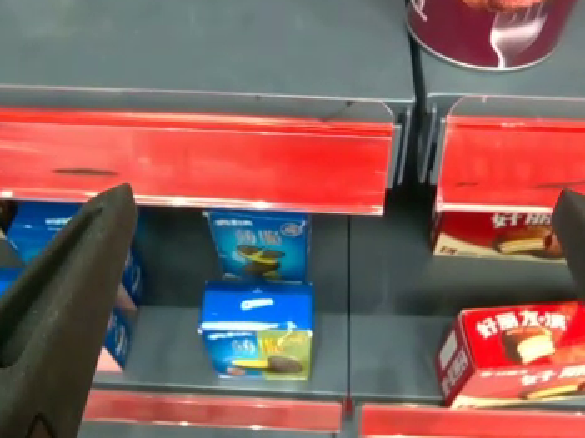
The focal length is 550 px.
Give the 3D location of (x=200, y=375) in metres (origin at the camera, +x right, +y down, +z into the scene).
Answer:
(-0.090, 0.154, 0.536)

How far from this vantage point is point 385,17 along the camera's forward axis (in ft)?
0.777

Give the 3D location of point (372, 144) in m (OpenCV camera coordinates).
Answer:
(0.031, -0.029, 0.213)

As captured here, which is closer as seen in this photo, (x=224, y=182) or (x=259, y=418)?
(x=224, y=182)

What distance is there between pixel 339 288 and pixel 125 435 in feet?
1.064

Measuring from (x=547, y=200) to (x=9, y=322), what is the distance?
0.200m

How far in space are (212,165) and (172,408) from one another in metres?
0.392

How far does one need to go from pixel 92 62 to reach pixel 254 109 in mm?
72

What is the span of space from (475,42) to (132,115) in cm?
13.7

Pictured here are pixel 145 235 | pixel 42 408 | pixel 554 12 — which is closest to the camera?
pixel 42 408

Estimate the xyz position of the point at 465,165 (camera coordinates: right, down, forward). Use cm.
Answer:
(6.8, -2.1, 21.4)

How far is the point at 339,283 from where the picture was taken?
1.915ft

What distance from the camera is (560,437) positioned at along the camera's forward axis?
1.719ft

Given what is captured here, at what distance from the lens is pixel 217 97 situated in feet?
0.708

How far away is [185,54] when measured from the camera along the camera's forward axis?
0.229 metres

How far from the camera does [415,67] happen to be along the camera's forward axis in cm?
22.4

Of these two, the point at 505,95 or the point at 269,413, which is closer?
the point at 505,95

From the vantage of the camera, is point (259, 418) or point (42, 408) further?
point (259, 418)

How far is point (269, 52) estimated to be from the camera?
22.7cm

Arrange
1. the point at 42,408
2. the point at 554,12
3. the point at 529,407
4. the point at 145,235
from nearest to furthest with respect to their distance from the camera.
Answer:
the point at 42,408
the point at 554,12
the point at 529,407
the point at 145,235

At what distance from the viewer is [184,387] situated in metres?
0.533

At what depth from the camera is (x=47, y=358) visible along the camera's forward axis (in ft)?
0.264

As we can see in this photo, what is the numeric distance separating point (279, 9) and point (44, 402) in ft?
0.671
